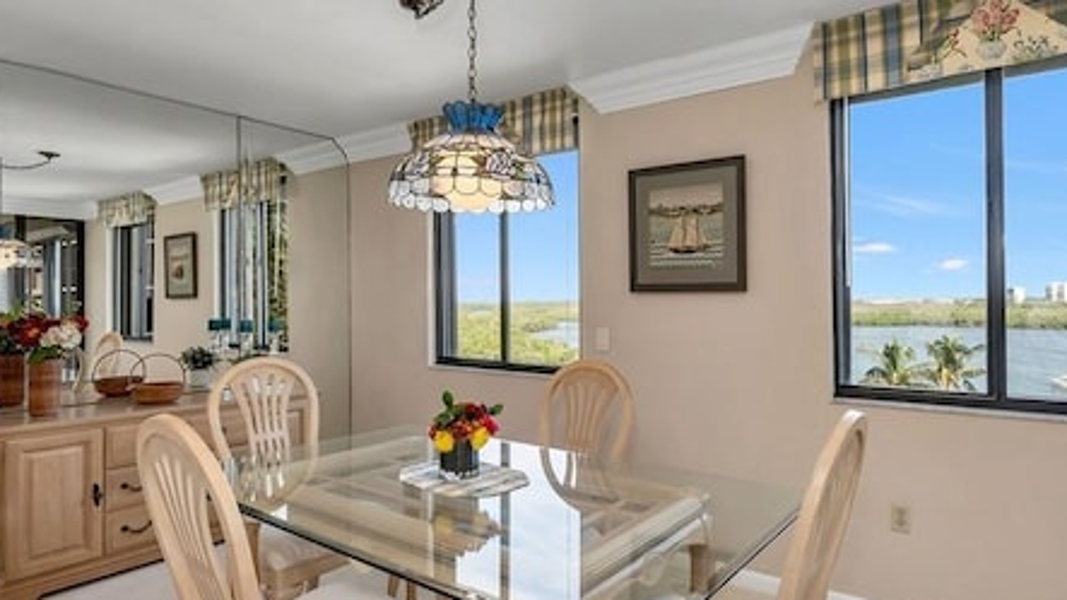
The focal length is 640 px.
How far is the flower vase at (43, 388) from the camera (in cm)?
289.8
